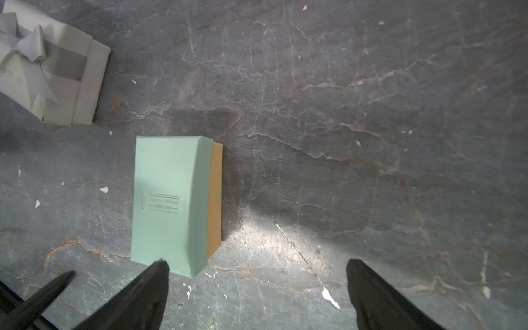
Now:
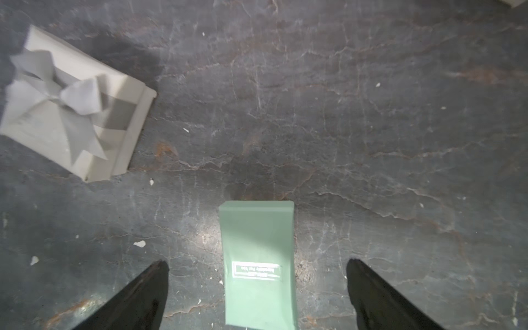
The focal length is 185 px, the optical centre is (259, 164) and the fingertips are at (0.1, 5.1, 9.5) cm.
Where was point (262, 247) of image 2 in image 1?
[168, 178]
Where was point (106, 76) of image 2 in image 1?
[51, 26]
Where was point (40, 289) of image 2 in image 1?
[42, 228]
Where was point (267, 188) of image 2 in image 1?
[201, 133]
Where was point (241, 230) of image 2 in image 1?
[153, 161]
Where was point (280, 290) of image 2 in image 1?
[182, 224]
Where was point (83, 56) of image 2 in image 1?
[36, 13]
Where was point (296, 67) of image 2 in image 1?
[223, 3]
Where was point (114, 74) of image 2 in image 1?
[57, 24]
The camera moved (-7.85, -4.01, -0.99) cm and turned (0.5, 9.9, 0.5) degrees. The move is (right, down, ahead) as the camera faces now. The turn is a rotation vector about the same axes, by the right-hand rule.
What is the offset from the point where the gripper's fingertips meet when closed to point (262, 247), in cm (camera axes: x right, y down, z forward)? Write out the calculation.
Same point in image 1: (168, 178)
Lens distortion: small
With the camera's turn undone = (168, 178) rotated by (-0.5, -9.9, -0.5) degrees = (124, 182)
Parallax in x = 124 - 262 = -138 px
Pixels from centre = 124 - 259 = -135 px
Depth = (focal length · move right - pixels from centre · move ahead) / parallax = (185 · (-7.85) - (-135) · (-0.99)) / (-138) = (-1452.25 - 133.65) / (-138) = -1585.9 / (-138) = 11.5 cm
Right of the camera ≈ 0.2 cm
Down from the camera ≈ 4.8 cm
Offset = (right, down, depth) - fingertips = (0.2, 4.8, 11.5) - (0.1, 5.1, 9.5) = (0.1, -0.3, 2.0) cm
Would the fingertips close on that exact spot? no
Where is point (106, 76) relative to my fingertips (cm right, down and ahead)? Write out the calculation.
Same point in image 1: (51, 26)
Lens distortion: small
With the camera's turn undone = (51, 26) rotated by (-0.5, -9.9, -0.5) degrees = (-39, -5)
Parallax in x = -39 - 106 = -145 px
Pixels from centre = -39 - 259 = -298 px
Depth = (focal length · move right - pixels from centre · move ahead) / parallax = (185 · (-7.85) - (-298) · (-0.99)) / (-145) = (-1452.25 - 295.02) / (-145) = -1747.27 / (-145) = 12.1 cm
Right of the camera ≈ -10.0 cm
Down from the camera ≈ -5.4 cm
Offset = (right, down, depth) - fingertips = (-10.0, -5.4, 12.1) - (0.1, 5.1, 9.5) = (-10.1, -10.5, 2.6) cm
Would the fingertips close on that exact spot? no
